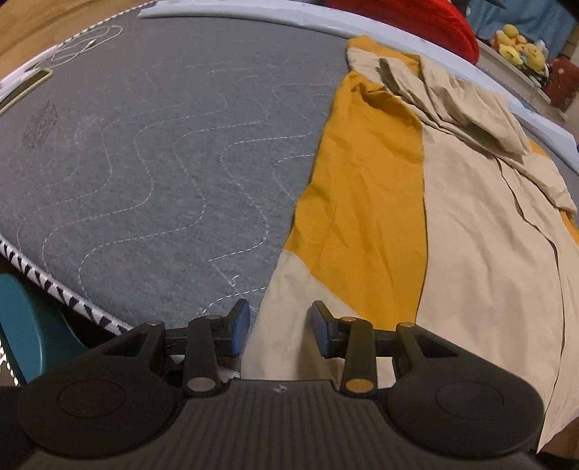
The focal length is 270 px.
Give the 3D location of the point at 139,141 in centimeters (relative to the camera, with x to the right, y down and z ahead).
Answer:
(-17.6, -11.8, 27.6)

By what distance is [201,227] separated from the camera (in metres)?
0.229

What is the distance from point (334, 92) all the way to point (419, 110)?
0.157 metres

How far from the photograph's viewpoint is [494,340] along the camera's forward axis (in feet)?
0.649

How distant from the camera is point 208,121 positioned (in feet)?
1.009

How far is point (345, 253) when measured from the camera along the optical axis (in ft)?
0.716

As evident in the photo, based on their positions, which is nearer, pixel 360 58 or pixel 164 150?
pixel 164 150

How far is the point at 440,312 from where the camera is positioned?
21.7cm

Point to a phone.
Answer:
(26, 85)

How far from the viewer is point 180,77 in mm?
369

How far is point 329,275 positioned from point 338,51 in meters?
0.584

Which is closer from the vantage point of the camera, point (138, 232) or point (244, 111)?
point (138, 232)

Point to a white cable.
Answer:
(83, 43)

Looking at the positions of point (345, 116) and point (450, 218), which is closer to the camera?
point (450, 218)

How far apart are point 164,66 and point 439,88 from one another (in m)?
0.537

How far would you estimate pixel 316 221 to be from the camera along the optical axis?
0.225 meters

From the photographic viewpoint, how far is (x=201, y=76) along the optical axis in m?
0.373

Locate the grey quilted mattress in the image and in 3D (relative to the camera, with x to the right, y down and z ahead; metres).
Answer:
[151,144], at (-0.158, -0.112, 0.276)

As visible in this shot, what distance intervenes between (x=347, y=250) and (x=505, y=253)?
8.40 inches

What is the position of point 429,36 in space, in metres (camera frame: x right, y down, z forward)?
(0.514, -0.710, 0.625)
